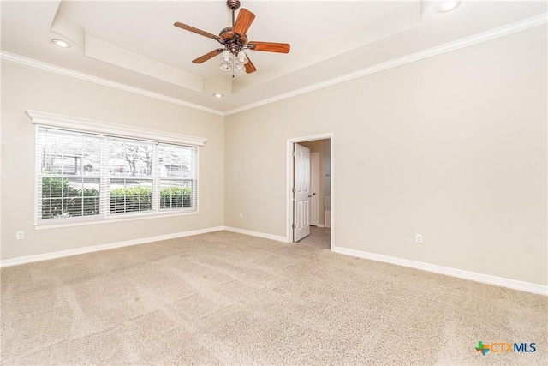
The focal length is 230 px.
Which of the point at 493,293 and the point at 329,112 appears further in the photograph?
the point at 329,112

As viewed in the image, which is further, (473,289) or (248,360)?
(473,289)

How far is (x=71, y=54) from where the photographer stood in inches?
128

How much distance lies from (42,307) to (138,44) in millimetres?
3428

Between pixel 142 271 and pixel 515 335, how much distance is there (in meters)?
3.83

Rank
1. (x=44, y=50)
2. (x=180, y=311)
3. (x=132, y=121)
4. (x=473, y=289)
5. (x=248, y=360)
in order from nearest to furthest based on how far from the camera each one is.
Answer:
(x=248, y=360) → (x=180, y=311) → (x=473, y=289) → (x=44, y=50) → (x=132, y=121)

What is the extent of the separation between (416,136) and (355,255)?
1.98 metres

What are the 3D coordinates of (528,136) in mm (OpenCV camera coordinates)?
(2759, -501, 2539)

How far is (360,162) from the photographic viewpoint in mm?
3713

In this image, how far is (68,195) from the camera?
3.78 meters

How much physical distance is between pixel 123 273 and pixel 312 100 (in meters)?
3.96

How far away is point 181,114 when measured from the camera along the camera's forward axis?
509 cm

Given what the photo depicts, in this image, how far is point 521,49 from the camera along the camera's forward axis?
2586mm

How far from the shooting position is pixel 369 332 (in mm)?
1850

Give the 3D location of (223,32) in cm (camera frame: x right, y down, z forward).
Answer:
(-53, -156, 242)

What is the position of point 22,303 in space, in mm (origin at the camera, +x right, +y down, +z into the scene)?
(-2433, 1160, 2270)

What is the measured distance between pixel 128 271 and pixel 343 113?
3949mm

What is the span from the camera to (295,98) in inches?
178

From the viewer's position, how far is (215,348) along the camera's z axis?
65.8 inches

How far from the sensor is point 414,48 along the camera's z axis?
3.06m

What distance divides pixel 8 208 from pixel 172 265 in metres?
2.39

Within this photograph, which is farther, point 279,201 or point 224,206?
point 224,206

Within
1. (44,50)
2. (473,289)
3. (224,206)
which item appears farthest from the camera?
(224,206)
